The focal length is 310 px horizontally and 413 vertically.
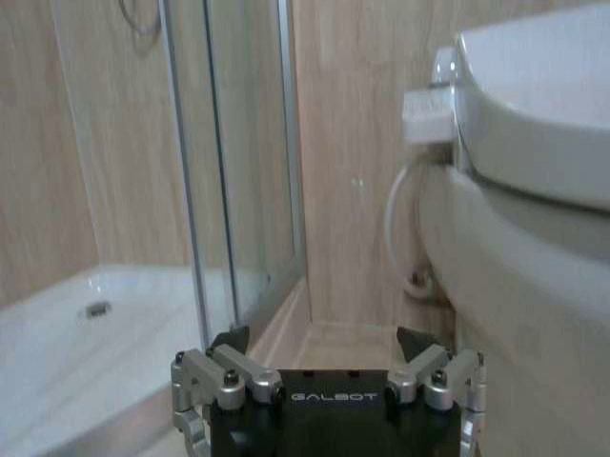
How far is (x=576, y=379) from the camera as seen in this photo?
0.875 feet

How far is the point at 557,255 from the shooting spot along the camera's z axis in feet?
0.840

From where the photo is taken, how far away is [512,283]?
0.973 feet

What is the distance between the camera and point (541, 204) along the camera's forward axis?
26.9cm

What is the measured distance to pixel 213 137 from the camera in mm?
551

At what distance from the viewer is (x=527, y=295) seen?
28.3cm

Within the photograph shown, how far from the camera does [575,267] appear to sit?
244 millimetres

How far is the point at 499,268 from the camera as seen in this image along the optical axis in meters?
0.309

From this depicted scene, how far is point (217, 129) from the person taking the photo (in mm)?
558
